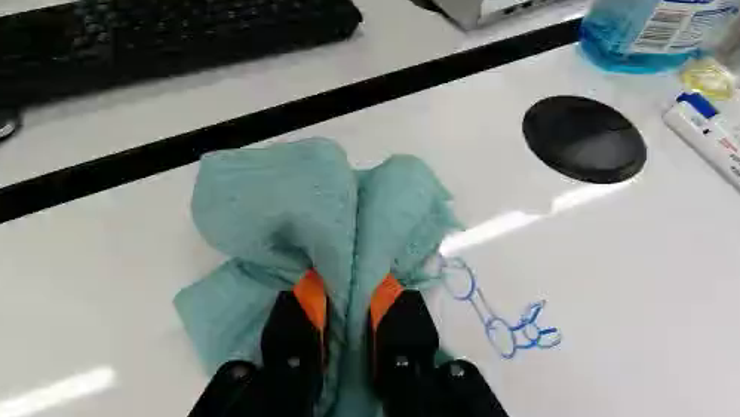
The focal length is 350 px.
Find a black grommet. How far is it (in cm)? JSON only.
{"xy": [583, 138], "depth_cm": 27.0}
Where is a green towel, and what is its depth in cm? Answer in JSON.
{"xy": [343, 209], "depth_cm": 14.3}
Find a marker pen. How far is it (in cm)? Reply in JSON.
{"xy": [739, 163], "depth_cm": 24.2}
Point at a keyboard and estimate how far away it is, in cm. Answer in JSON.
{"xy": [114, 46], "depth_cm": 27.7}
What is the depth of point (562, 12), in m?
0.347
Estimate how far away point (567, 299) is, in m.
0.210
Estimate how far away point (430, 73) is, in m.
0.319
